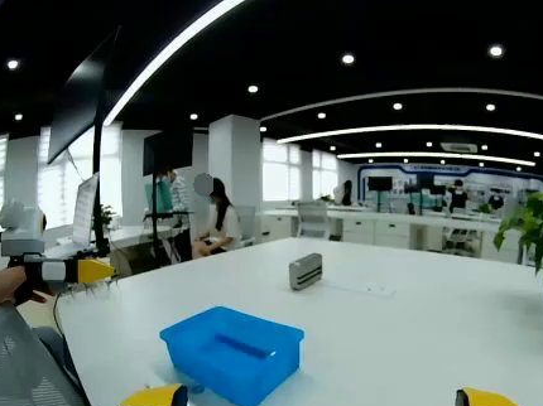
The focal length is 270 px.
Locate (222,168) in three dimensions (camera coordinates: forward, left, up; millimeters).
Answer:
(3979, 736, 537)

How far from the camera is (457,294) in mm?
489

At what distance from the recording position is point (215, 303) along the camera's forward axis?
20.02 inches

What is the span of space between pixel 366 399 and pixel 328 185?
4904mm

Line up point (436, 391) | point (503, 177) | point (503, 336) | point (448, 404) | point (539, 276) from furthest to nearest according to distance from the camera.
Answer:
point (503, 177), point (539, 276), point (503, 336), point (436, 391), point (448, 404)

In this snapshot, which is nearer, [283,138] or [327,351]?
[327,351]

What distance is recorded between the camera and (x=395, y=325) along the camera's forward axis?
0.377 metres

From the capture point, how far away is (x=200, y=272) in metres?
0.721

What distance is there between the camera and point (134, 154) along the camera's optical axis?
12.593 feet

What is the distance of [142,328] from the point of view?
392 mm

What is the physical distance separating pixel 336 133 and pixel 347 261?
13.870 ft

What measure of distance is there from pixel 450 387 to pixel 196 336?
361mm

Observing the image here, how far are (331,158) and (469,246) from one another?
10.784 ft

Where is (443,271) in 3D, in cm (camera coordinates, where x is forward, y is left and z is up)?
(66.9, -52.1, -19.1)

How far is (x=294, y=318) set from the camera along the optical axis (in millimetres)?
433

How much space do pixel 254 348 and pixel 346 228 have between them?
256.0cm

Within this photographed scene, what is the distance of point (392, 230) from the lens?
8.018 feet

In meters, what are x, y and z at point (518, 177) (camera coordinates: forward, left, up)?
(3.203, -4.201, 0.769)

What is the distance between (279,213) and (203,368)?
3094 mm

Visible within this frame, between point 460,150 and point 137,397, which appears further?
point 460,150

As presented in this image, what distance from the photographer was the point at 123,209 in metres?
3.696

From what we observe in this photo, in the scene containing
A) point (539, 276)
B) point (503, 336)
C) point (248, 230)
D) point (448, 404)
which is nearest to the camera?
point (448, 404)

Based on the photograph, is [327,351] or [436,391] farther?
[327,351]
